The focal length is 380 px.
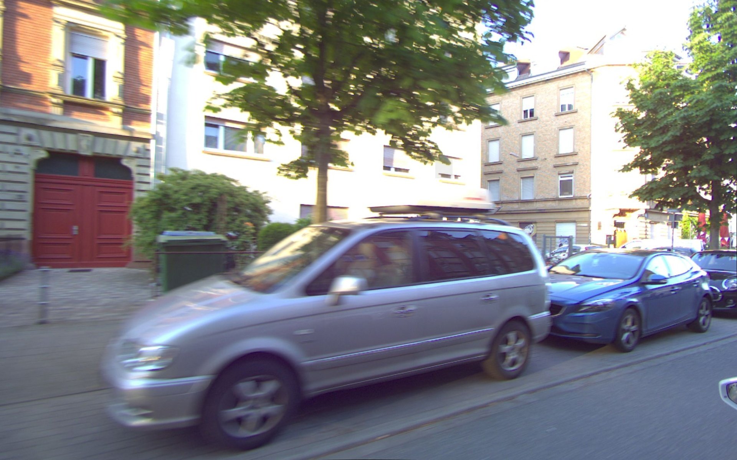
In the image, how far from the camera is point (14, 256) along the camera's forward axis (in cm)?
1012

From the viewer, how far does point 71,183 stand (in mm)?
12003

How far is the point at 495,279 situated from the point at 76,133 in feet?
43.9

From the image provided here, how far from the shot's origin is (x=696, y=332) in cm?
654

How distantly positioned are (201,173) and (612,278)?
10.7 meters

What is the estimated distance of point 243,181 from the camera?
14405 mm

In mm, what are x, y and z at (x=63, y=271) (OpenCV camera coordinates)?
(-8747, 1066, 10738)

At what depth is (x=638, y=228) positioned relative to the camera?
2965cm

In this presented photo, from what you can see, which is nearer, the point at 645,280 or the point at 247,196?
the point at 645,280

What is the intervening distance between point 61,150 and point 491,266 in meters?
13.8

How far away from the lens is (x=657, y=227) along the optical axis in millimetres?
31245

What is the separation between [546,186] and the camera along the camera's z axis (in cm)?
3217

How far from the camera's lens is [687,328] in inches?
267

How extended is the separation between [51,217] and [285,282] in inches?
505

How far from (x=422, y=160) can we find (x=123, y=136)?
35.4 ft

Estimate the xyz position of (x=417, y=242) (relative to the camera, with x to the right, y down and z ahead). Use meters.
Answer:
(0.45, 0.09, 3.73)

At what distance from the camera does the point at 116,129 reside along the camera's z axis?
40.1ft

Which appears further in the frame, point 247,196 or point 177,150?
point 177,150

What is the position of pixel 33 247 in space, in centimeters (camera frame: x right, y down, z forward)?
(-1034, 44, 1156)

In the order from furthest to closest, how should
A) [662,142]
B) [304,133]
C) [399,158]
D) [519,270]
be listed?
[399,158] > [662,142] > [304,133] > [519,270]

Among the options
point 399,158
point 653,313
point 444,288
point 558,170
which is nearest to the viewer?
point 444,288

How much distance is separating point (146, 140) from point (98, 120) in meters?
1.38

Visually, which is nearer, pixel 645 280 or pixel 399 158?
pixel 645 280
